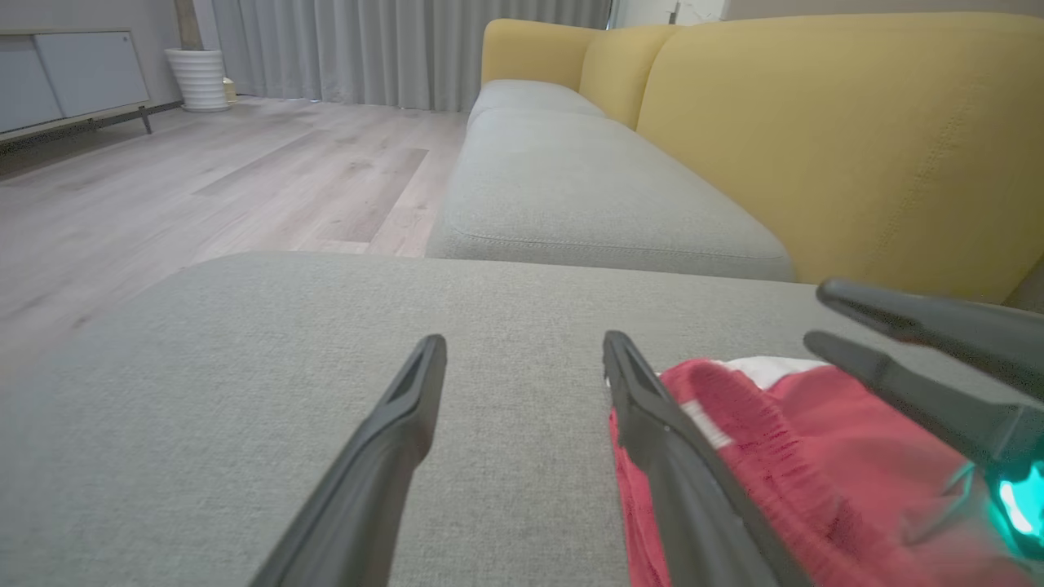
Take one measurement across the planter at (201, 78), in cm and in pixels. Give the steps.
Real size ≈ 28.2 cm
Edge pixels: (177, 82), (222, 75)
Size in the image = √((222 − 177)² + (82 − 75)²) = 46 px
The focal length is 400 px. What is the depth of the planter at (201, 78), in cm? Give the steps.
Distance = focal length × real size ÷ size in the image = 400 × 28.2 ÷ 46 = 245.2 cm
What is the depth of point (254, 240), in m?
1.162
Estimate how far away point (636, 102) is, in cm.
147.4
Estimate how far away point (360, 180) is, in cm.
168.7
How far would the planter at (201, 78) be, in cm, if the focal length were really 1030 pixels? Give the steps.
Distance = focal length × real size ÷ size in the image = 1030 × 28.2 ÷ 46 = 631.4 cm
